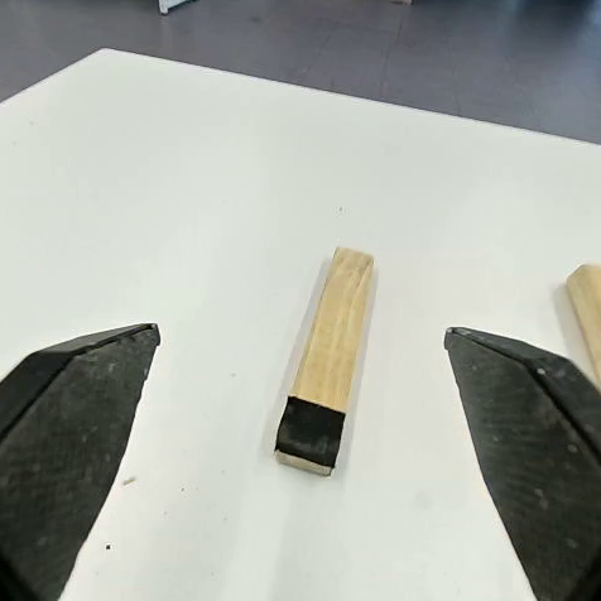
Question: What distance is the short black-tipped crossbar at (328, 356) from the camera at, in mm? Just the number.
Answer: 170

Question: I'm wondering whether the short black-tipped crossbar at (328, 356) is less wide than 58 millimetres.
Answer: yes

